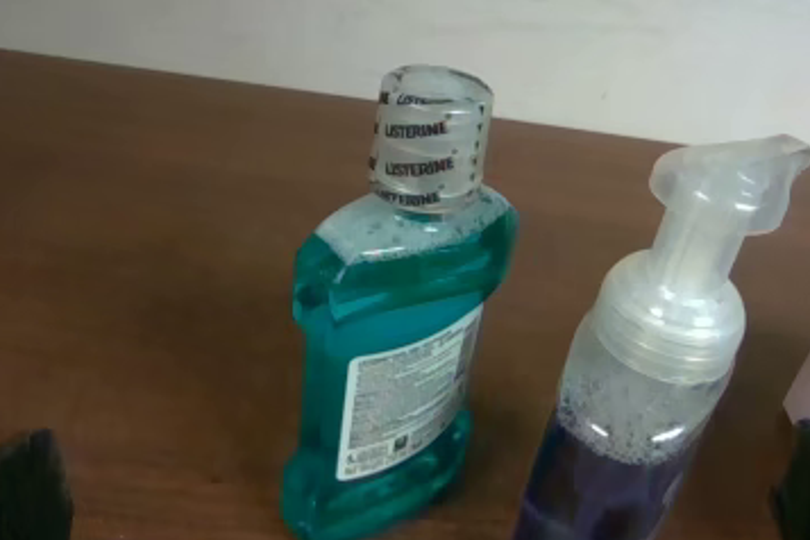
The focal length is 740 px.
Measured at the fingertips, my distance to the teal mouthwash bottle is 11.1 cm.
